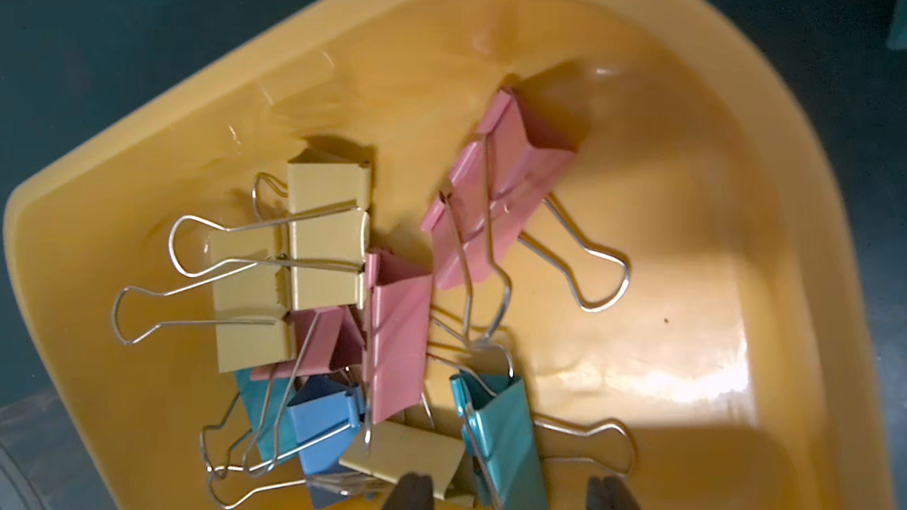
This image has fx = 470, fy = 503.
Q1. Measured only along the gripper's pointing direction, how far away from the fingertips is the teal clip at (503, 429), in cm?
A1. 4.6cm

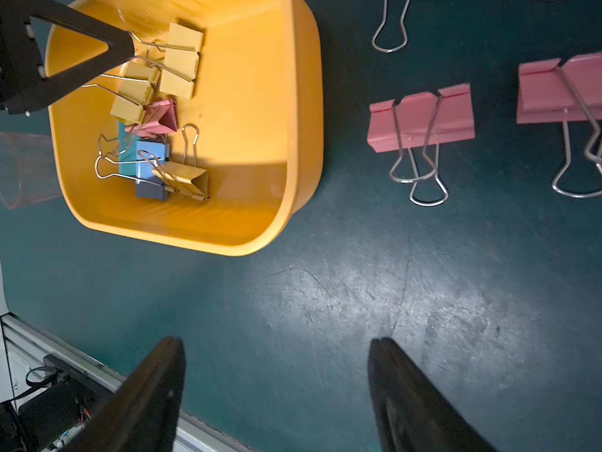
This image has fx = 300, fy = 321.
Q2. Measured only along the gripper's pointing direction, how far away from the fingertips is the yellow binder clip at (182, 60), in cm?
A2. 20.3cm

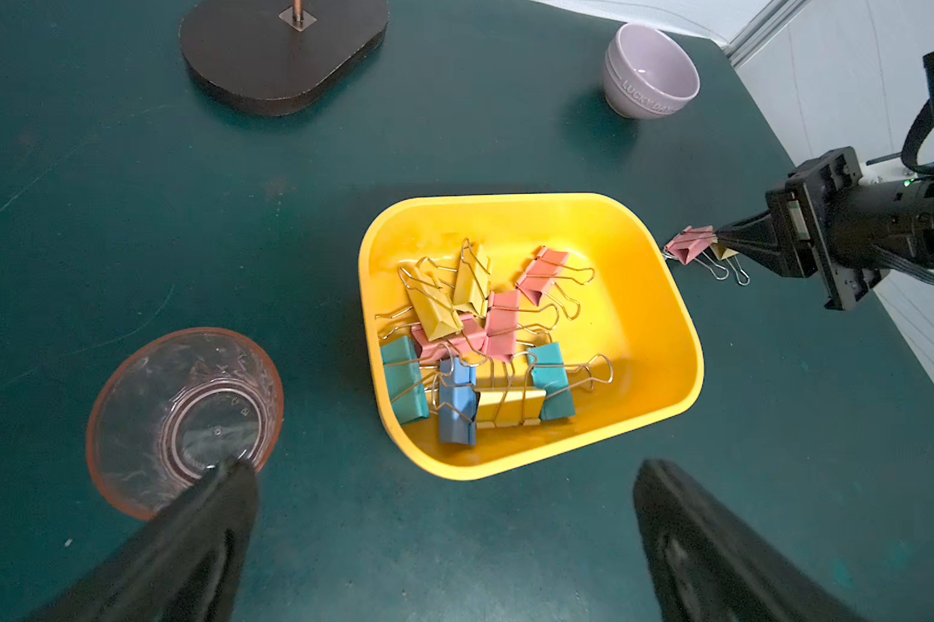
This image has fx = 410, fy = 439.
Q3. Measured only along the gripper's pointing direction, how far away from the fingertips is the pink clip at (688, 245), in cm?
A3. 30.9cm

